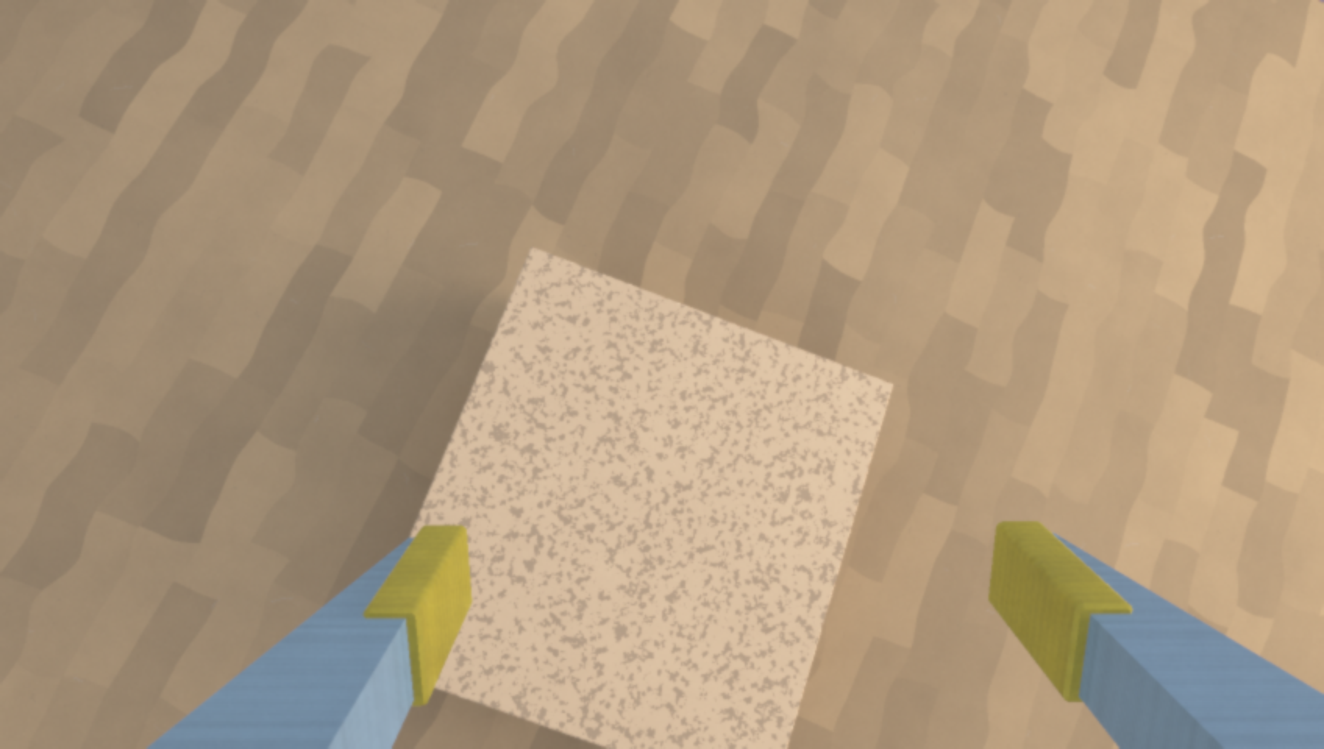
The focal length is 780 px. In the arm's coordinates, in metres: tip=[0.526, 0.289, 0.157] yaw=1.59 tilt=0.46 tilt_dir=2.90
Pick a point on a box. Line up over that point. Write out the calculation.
Box: at (648, 515)
Where the gripper would land: (625, 540)
Gap right in the image: about 0.009 m
Gap up in the image: about 0.011 m
Image right, in the arm's axes = (cos(yaw), sin(yaw)) = (cos(1.59), sin(1.59)) = (-0.019, 1.000)
Image up, in the arm's axes = (-sin(yaw), cos(yaw)) = (-1.000, -0.019)
Move = gap right * image right + gap up * image up = 0.009 * (-0.019, 1.000) + 0.011 * (-1.000, -0.019) = (-0.011, 0.009) m
Goal = tip + move = (0.526, 0.289) + (-0.011, 0.009) = (0.515, 0.298) m
Distance to move = sqrt((-0.011)^2 + 0.009^2) = 0.014 m
Already lined up (within 0.02 m)? 0.014 < 0.02, so yes
